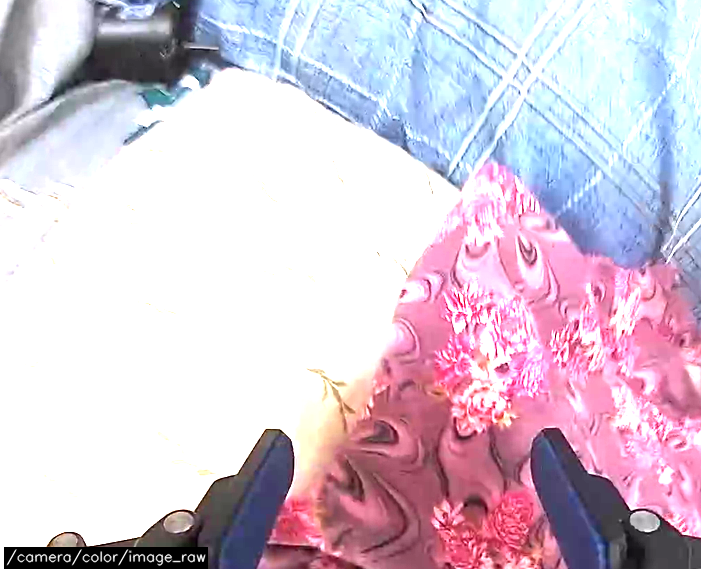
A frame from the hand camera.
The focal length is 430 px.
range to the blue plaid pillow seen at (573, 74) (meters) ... 0.203
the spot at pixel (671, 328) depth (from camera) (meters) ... 0.224
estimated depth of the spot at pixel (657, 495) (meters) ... 0.164
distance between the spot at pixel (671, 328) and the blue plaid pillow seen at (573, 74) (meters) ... 0.176
